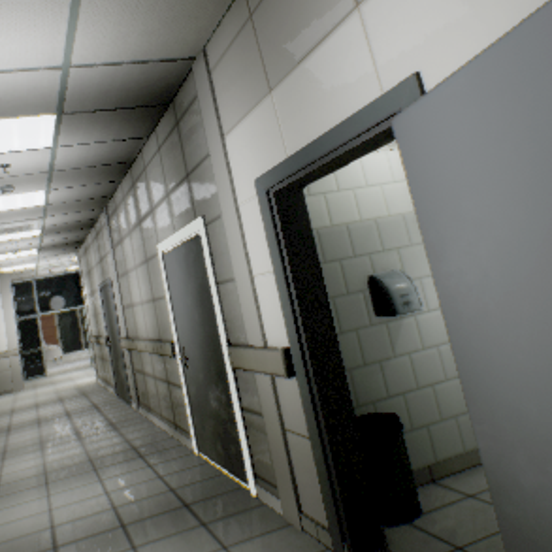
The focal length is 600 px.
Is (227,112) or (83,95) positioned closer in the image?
(227,112)

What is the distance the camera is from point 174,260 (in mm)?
6089

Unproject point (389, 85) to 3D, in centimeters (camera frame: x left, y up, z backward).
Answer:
(-45, 78, -239)

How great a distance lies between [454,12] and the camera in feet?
6.52

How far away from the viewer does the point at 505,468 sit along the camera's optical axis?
213 centimetres

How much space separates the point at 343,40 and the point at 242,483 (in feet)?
12.7

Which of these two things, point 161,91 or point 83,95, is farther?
point 161,91

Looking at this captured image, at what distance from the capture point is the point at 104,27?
11.4 ft

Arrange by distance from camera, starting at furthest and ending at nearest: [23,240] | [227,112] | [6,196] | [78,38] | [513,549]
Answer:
[23,240]
[6,196]
[227,112]
[78,38]
[513,549]

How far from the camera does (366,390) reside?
449cm

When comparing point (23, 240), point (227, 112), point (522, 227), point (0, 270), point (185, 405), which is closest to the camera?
point (522, 227)

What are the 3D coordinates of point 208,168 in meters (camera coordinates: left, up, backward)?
(0.54, 0.86, -4.64)

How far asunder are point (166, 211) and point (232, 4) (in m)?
2.84

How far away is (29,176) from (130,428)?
3.79 m

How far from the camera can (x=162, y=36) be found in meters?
3.80

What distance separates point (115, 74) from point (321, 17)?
212 centimetres

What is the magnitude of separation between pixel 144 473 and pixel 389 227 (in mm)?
3461

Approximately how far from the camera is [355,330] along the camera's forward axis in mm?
4503

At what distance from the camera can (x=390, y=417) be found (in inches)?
163

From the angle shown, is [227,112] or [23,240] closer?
[227,112]

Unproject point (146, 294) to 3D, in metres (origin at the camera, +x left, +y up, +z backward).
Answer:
(1.71, -0.21, -7.84)

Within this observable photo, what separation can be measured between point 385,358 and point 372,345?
14cm

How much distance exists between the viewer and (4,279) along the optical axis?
17.0m
